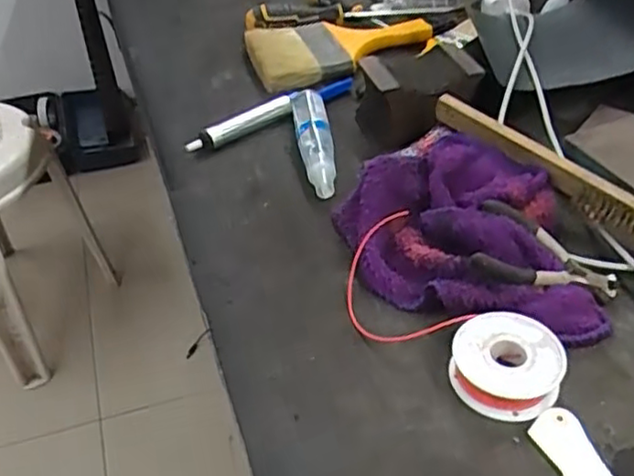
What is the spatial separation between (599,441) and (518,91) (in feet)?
1.071

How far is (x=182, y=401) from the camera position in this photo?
1.288m

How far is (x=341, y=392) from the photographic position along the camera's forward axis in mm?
395

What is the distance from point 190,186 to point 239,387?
21.8 centimetres

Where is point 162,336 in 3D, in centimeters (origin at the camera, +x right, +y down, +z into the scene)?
(-31.7, 20.2, 138.8)

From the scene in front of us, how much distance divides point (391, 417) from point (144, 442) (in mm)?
1041

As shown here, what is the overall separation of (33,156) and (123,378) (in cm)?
46.5

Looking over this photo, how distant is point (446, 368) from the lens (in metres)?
0.404

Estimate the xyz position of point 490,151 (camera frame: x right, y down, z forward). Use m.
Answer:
(0.131, -0.065, 0.512)

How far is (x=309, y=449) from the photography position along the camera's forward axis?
370mm

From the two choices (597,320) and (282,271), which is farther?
(282,271)

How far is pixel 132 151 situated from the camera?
6.285 feet

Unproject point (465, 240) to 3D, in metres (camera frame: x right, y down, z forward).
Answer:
(0.099, 0.002, 0.456)

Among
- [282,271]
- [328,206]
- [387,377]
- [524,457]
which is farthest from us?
[328,206]

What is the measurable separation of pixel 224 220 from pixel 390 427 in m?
0.235

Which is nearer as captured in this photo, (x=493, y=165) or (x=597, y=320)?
(x=597, y=320)

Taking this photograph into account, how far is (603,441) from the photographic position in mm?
368

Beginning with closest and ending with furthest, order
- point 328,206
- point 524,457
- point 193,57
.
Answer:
point 524,457, point 328,206, point 193,57

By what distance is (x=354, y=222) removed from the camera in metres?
0.496

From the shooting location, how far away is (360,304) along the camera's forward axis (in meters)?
0.446

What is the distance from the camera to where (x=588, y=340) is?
0.413 m

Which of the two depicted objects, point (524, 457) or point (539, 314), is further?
point (539, 314)

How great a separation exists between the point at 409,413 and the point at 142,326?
3.700 feet
